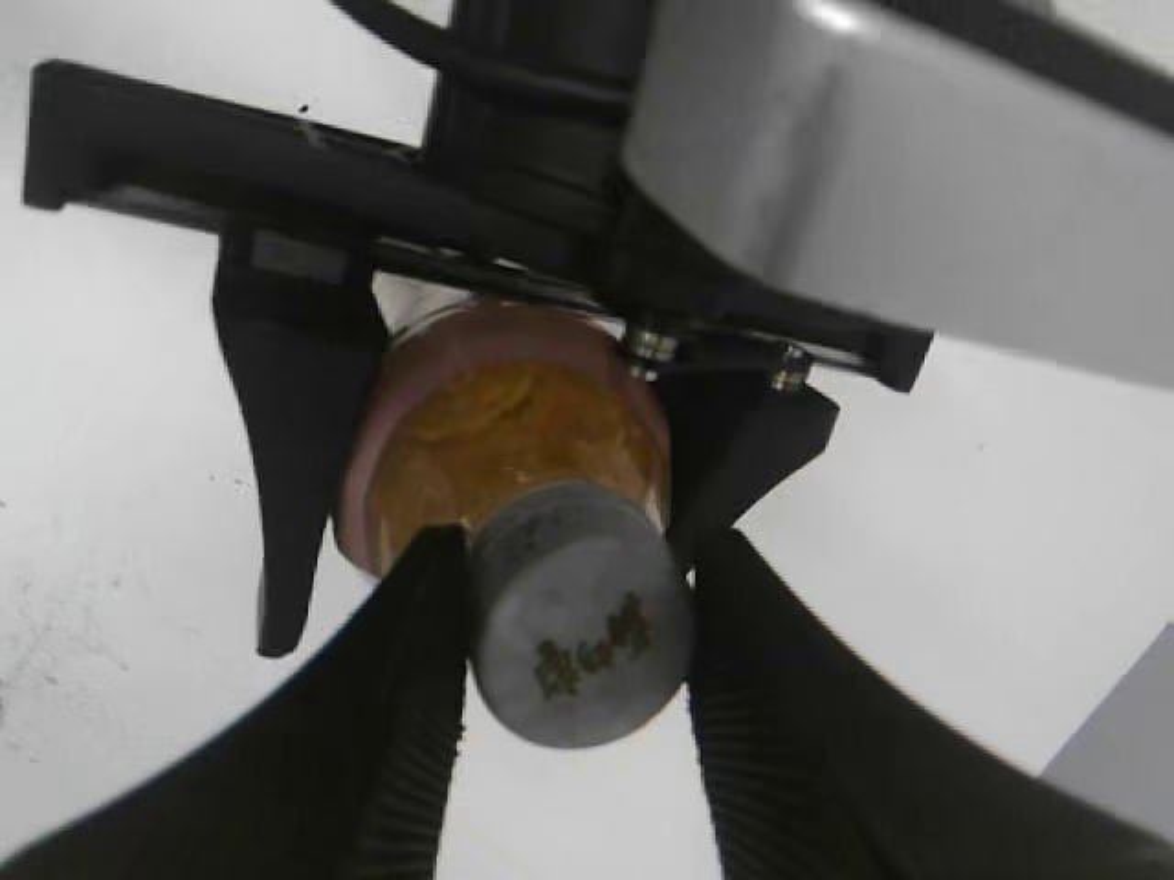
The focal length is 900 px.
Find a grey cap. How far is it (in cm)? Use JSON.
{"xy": [580, 591], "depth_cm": 10.2}
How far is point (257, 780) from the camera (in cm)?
6.6
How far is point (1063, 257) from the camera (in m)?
0.073
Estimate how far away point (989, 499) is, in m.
0.387
